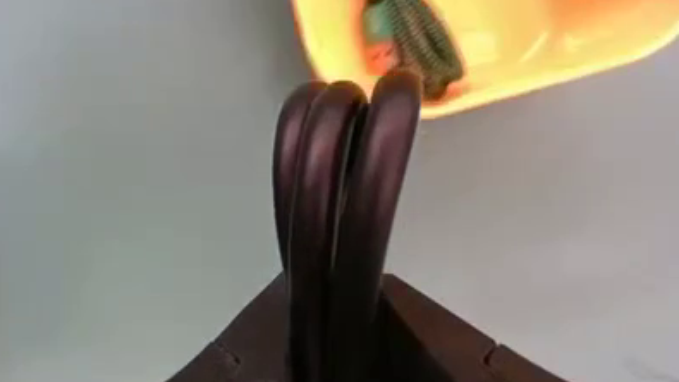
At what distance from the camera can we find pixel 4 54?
0.244 metres

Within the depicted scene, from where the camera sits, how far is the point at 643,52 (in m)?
0.202

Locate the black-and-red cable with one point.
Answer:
(336, 176)

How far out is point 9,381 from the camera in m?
0.239

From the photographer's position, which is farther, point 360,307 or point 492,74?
point 492,74

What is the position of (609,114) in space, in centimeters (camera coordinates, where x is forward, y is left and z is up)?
(28.9, -13.3, 3.8)

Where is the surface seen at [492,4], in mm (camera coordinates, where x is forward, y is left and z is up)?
(278, -73, 90)

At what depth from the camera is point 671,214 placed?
0.292 metres

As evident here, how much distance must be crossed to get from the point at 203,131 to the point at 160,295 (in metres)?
0.079

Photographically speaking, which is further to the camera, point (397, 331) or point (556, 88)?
point (556, 88)

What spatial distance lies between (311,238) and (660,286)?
0.888ft

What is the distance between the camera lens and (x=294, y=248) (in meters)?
0.080

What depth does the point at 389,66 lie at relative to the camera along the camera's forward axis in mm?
261

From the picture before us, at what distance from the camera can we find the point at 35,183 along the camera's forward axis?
0.245 m

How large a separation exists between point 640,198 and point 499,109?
0.277ft

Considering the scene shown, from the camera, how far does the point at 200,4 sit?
0.259m

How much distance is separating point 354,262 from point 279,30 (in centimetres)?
20.7
